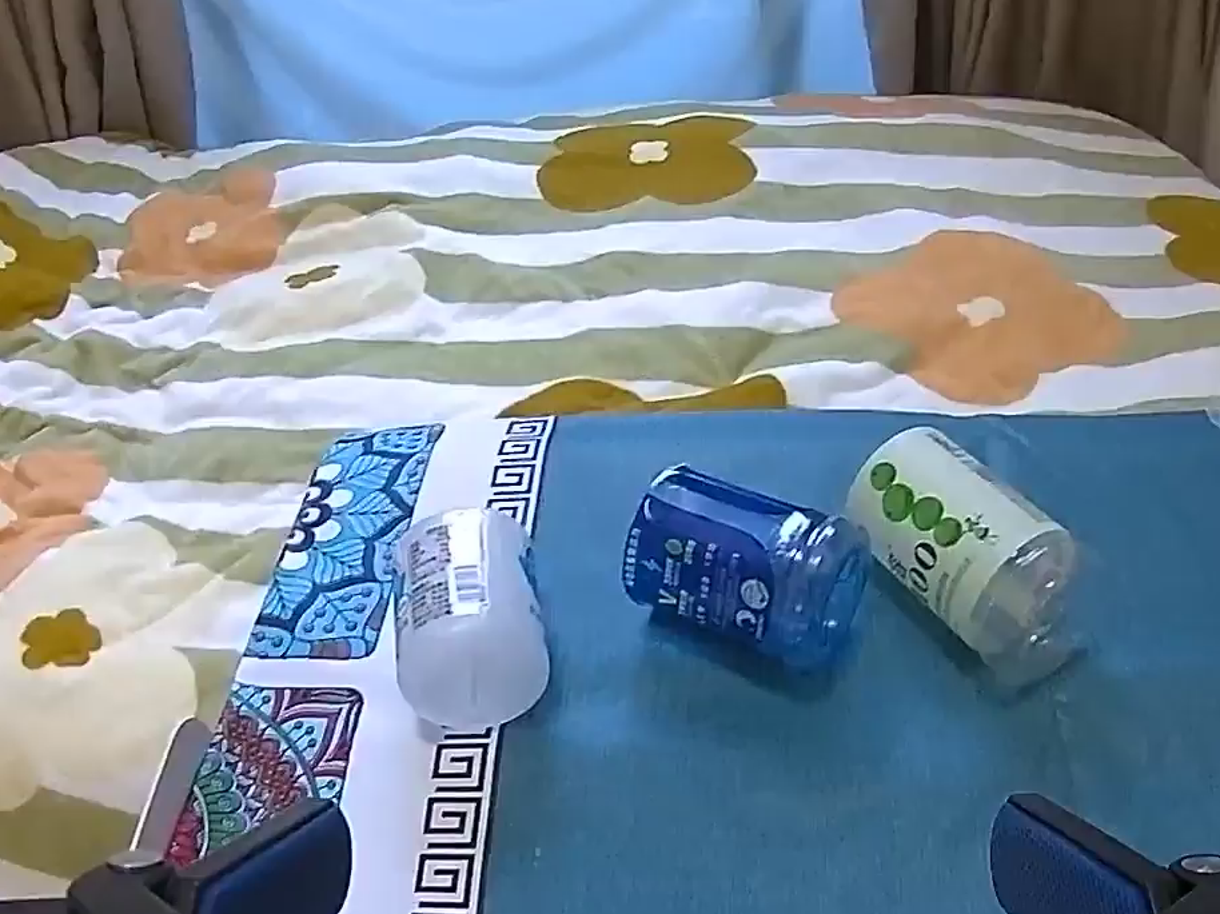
After a horizontal flip of the picture, would the white cup at <467, 618> sit further to the left or right than the blue cup at <741, 569>? -> right
If the arms must not cross, with one working from the image's left and the other from its right, which object goes to the right arm, the white cup at <467, 618> or the blue cup at <741, 569>? -> the blue cup
